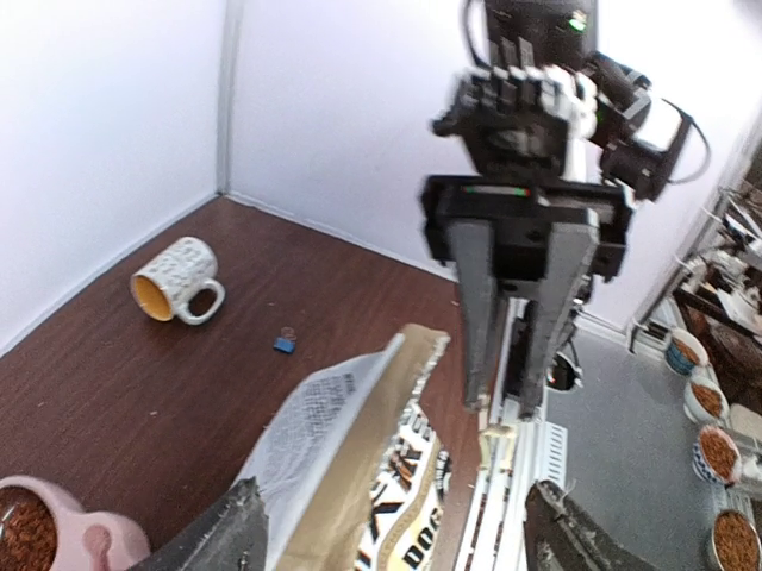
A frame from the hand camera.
Operator: how far do the fingers have to go forward to get to the pink bowl @ x=99, y=540
Round it. Say it as you would aloud.
Robot: Eight centimetres
Operator: How do I reposition the tool tip sideways and up or down so it's aimed at the pink bowl @ x=99, y=540? Round it. Say it as you would aloud.
Robot: Twenty-nine centimetres left; twenty-four centimetres down
